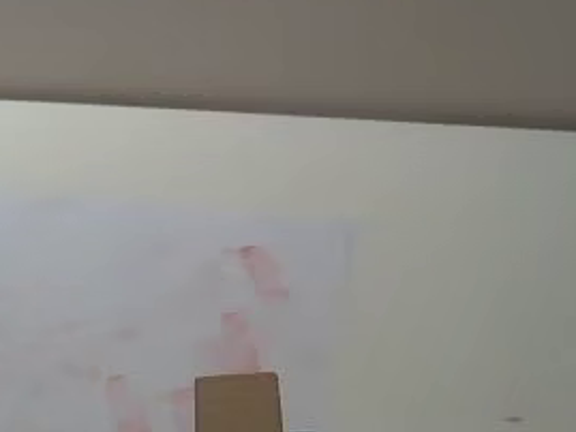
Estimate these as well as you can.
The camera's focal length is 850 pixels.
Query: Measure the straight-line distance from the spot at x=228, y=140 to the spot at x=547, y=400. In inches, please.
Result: 8.8 inches
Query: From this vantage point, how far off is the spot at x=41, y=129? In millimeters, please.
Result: 491 millimeters
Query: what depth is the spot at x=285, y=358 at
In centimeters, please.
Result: 35.7 centimeters
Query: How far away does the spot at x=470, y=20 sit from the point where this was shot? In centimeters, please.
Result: 45.0 centimeters
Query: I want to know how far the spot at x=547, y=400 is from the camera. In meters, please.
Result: 0.340 meters
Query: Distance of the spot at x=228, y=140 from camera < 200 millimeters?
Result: nope
